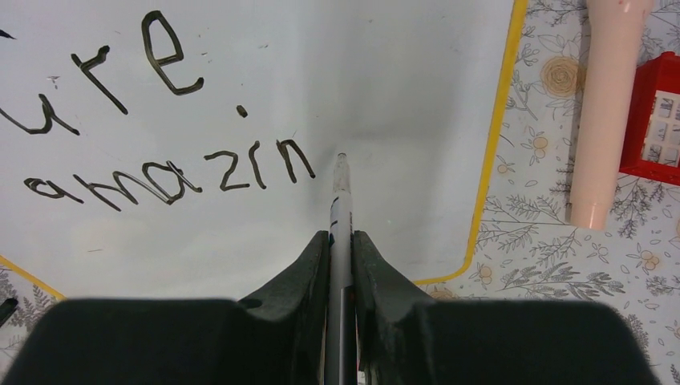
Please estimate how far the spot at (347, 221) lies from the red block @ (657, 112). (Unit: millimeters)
318 millimeters
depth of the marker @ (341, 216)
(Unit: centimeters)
14.6 centimeters
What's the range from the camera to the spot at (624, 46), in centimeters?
28.2 centimeters
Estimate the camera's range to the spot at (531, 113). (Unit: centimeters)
32.2 centimeters
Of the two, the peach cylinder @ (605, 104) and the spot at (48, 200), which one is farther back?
the peach cylinder @ (605, 104)
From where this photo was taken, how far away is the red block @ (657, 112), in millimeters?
294 millimeters
